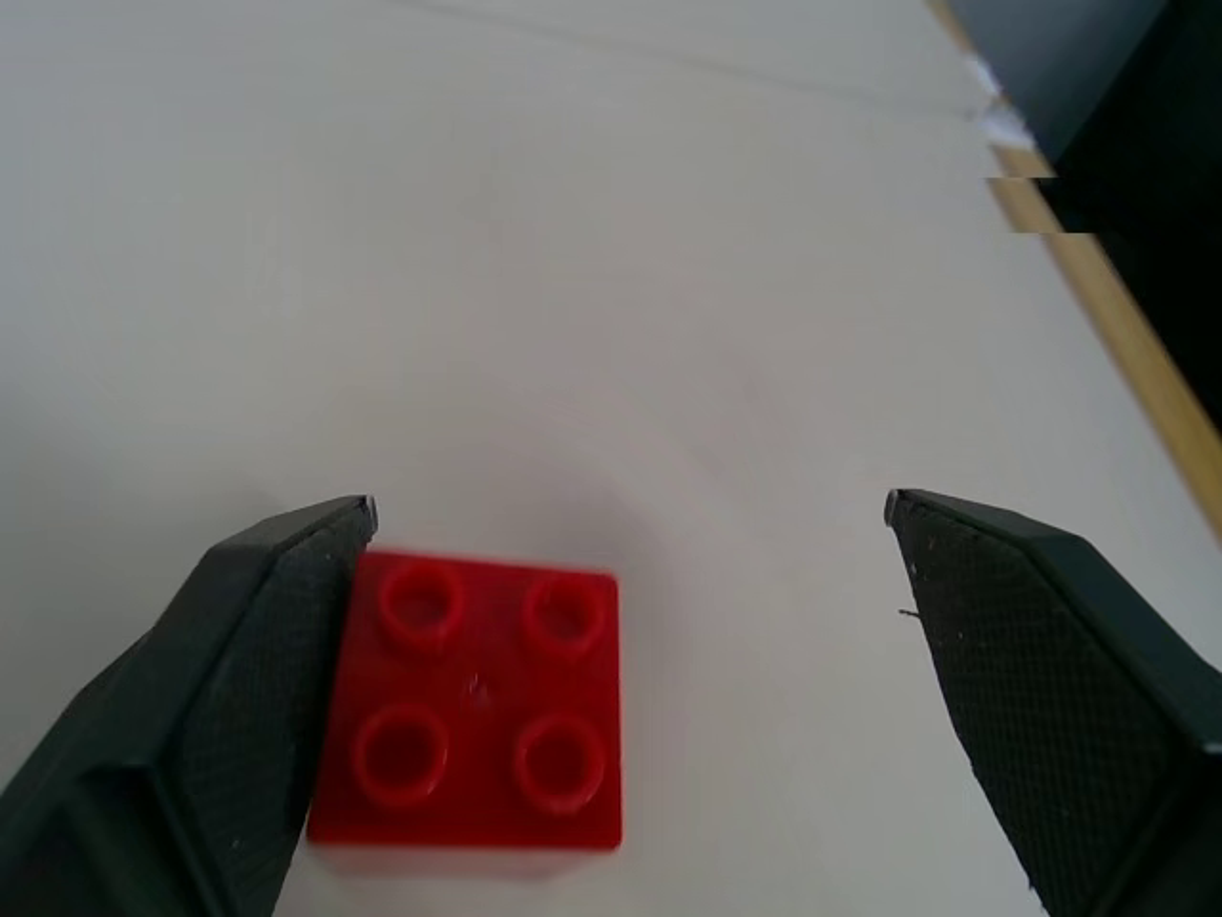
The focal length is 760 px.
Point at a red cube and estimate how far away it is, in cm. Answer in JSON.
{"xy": [480, 702], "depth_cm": 8.7}
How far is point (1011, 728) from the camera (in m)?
0.074
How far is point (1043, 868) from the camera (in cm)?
6.8
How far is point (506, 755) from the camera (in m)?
0.084
